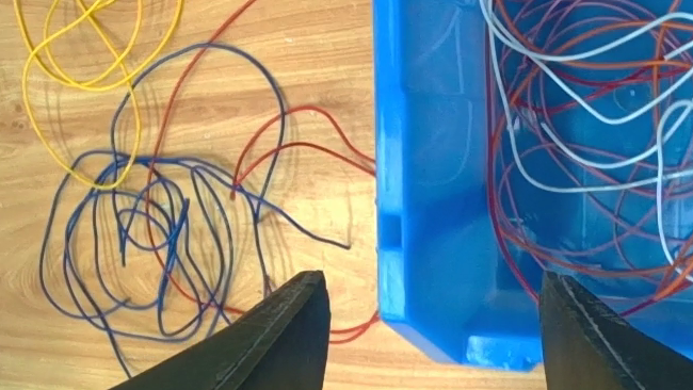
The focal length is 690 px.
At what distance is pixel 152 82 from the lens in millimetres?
416

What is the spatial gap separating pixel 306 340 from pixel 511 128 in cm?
20.6

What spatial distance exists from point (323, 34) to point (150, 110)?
0.397 feet

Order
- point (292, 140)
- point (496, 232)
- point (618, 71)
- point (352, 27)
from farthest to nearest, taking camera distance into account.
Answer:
point (292, 140)
point (352, 27)
point (496, 232)
point (618, 71)

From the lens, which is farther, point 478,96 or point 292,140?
point 292,140

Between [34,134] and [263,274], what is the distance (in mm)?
188

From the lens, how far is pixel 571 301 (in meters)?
0.115

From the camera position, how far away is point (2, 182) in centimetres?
48.1

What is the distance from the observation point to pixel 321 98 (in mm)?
366

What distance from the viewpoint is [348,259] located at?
370 millimetres

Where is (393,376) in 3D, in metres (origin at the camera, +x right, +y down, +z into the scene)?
(0.026, 0.097, 0.365)

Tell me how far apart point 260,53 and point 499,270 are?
172 mm

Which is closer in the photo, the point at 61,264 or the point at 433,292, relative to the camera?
the point at 433,292

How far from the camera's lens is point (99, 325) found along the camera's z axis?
456 millimetres

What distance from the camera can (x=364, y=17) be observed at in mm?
349

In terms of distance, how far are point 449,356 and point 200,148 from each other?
202mm

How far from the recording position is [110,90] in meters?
0.430

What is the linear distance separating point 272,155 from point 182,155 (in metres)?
0.060

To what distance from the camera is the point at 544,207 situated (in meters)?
0.312

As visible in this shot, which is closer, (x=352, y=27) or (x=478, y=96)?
(x=478, y=96)

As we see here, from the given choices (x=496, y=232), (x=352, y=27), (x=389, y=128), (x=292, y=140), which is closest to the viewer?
(x=389, y=128)

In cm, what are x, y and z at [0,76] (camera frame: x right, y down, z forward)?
(-21.9, -7.6, 47.0)

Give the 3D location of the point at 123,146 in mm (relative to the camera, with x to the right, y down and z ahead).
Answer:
(-132, -29, 432)
